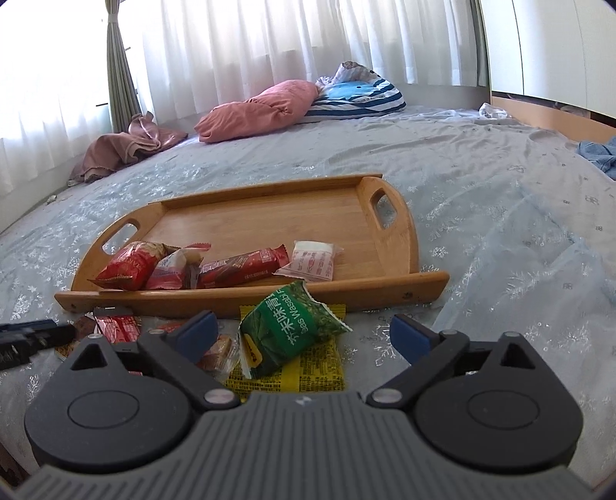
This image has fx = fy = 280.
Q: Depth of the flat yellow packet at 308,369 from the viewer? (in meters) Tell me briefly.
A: That's 0.146 metres.
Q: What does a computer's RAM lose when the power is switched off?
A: The data stored in it
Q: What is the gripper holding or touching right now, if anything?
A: It doesn't appear to be gripping anything, though a green packet lies between its two open fingers.
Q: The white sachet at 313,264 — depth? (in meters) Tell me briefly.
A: 0.227 metres from the camera.
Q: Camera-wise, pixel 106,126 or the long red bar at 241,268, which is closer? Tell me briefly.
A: It looks like the long red bar at 241,268 is nearer.
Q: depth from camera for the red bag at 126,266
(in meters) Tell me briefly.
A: Roughly 0.224 metres from the viewpoint.
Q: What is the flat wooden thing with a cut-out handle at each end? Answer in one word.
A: Tray
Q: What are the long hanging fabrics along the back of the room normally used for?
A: They are curtains, used to cover windows and block light or give privacy.
